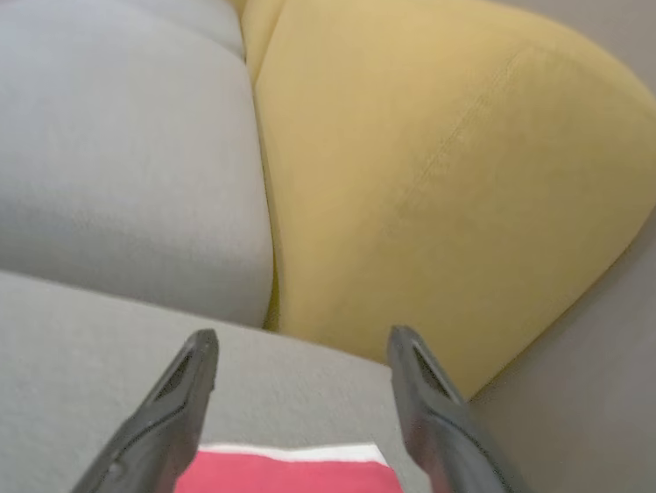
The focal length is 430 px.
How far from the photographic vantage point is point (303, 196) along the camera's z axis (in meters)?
0.57

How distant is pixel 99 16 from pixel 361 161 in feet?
2.26

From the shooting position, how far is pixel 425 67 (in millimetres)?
426

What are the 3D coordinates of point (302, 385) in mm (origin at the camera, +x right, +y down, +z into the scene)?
(-19, 106, 318)

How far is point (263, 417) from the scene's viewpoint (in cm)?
27.1

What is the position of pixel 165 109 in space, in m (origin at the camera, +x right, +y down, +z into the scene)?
(-0.238, -0.200, 0.647)

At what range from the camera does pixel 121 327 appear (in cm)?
27.7

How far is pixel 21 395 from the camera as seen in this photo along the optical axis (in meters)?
0.20

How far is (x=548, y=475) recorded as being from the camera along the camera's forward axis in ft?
1.66

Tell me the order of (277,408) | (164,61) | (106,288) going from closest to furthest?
1. (277,408)
2. (106,288)
3. (164,61)

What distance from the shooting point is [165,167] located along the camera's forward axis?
1.708 feet

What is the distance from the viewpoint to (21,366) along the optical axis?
0.716ft

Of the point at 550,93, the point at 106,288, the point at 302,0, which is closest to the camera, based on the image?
the point at 550,93

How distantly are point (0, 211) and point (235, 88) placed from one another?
24.55 inches

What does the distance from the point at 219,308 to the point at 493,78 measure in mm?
365

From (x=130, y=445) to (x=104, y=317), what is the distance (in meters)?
0.24

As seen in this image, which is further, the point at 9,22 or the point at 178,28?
the point at 178,28

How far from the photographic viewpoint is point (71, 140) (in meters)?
0.46

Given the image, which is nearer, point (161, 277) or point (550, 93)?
point (550, 93)

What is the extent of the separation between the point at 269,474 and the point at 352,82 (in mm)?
457

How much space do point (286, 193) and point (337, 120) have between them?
4.94 inches

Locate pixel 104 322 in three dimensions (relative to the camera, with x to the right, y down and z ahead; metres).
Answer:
(-0.149, 0.050, 0.275)

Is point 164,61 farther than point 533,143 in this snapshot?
Yes
